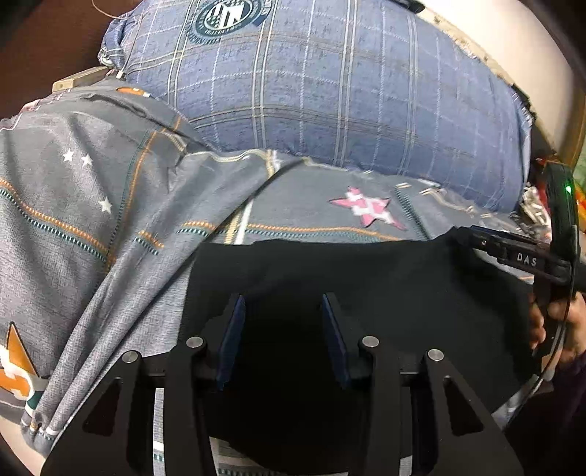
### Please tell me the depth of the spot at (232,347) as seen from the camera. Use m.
0.080

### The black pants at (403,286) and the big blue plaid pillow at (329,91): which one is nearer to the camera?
black pants

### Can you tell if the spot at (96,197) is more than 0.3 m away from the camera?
No.

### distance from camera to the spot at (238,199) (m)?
0.237

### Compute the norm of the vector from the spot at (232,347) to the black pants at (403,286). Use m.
0.139

